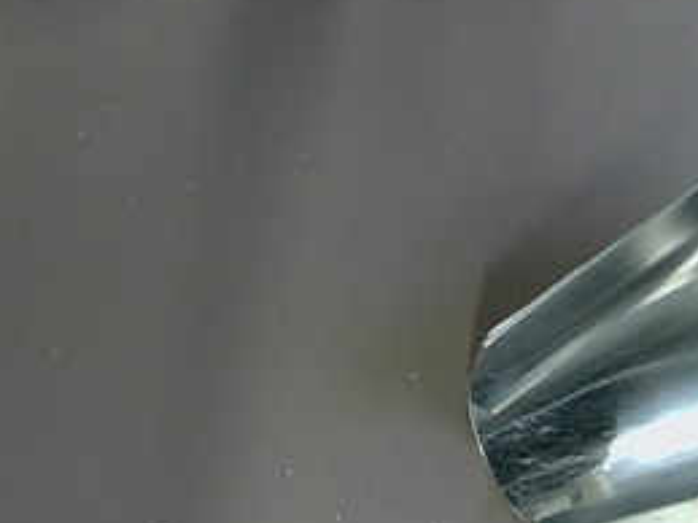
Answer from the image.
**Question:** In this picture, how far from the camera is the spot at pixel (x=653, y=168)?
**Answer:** Around 13.8 in.

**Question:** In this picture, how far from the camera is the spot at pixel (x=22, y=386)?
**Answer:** Around 13.8 in.

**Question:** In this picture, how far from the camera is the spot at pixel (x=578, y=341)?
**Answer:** Around 13.1 in.

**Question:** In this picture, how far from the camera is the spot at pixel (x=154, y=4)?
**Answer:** Around 14.0 in.

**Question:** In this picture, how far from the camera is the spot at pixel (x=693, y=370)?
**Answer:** Around 12.8 in.

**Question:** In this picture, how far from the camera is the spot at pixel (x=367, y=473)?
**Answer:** Around 13.7 in.

